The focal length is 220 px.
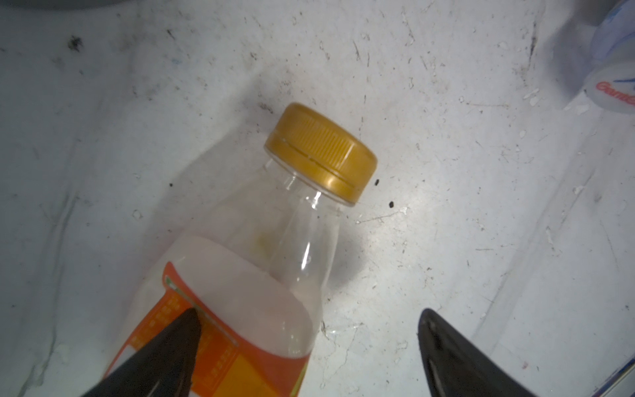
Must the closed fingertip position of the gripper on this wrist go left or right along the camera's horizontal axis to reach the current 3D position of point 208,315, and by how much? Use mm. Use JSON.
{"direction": "left", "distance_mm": 40}

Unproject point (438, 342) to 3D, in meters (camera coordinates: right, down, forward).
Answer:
(0.047, 0.051, 0.082)

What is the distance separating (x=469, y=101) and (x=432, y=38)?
0.04 m

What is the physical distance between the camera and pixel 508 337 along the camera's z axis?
151 mm

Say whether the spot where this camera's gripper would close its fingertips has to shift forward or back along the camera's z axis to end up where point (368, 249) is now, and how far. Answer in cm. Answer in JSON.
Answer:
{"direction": "forward", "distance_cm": 3.3}

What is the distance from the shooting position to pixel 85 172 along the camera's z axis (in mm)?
102

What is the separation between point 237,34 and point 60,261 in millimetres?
131

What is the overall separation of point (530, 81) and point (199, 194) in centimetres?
19.3

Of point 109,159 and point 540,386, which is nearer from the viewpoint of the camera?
point 109,159

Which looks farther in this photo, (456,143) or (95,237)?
(456,143)

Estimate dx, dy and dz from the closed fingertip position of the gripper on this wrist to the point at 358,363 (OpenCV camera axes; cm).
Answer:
(2.9, 4.6, 4.2)

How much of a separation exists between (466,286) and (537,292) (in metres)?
0.06

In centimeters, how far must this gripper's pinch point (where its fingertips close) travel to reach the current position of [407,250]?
7.1

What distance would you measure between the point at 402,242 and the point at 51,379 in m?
0.20

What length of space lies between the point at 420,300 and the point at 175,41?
18.3 cm

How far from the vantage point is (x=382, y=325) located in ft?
0.44

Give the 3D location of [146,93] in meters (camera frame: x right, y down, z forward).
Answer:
(-0.076, -0.043, 0.102)

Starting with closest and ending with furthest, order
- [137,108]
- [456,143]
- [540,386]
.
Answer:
1. [137,108]
2. [456,143]
3. [540,386]

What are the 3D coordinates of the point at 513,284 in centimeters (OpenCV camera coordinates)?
(13.2, 5.4, 14.5)

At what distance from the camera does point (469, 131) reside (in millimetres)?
127

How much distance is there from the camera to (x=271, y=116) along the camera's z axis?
111 mm

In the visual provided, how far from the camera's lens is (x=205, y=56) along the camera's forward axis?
104 mm

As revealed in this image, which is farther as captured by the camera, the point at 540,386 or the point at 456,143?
the point at 540,386

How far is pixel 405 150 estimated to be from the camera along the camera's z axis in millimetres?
123

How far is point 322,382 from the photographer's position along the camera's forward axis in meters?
0.13

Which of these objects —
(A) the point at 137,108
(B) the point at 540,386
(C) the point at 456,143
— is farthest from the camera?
(B) the point at 540,386

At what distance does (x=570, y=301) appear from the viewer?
15.4 cm
